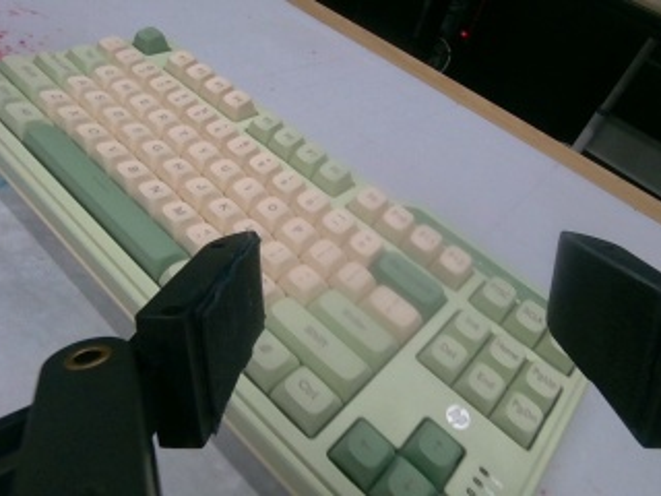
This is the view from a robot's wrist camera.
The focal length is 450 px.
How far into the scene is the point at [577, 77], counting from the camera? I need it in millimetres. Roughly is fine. 1467
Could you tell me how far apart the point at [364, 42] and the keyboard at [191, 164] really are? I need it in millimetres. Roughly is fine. 390
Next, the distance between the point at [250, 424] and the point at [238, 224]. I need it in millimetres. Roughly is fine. 94
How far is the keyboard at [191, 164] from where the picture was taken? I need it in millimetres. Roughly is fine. 254
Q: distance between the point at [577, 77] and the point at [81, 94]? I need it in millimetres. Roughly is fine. 1630
